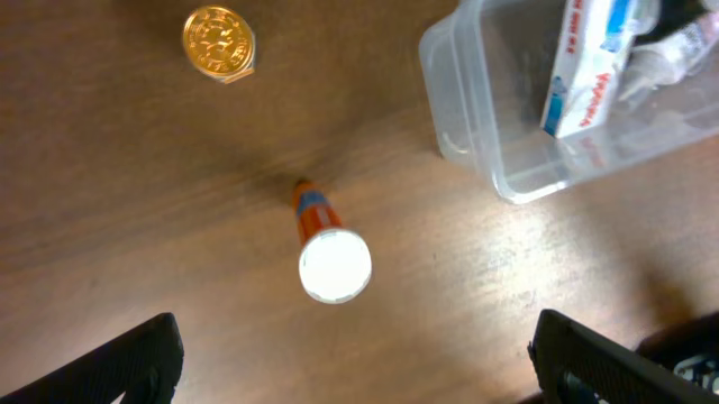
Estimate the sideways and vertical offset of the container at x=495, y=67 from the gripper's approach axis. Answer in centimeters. 11.6 to the right, then 3.9 up
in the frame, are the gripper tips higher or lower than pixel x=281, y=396 higher
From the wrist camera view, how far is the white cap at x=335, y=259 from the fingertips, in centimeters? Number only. 7.7
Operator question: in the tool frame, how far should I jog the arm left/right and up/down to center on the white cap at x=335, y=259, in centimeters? 1.1 to the left, then 2.7 down
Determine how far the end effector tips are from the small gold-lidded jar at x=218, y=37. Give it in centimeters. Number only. 19.5
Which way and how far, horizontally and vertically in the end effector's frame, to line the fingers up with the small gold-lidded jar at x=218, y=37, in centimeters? 8.3 to the left, then 6.6 up
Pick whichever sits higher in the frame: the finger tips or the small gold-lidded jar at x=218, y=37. the small gold-lidded jar at x=218, y=37
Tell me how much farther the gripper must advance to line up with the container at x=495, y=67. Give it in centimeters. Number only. 25.9
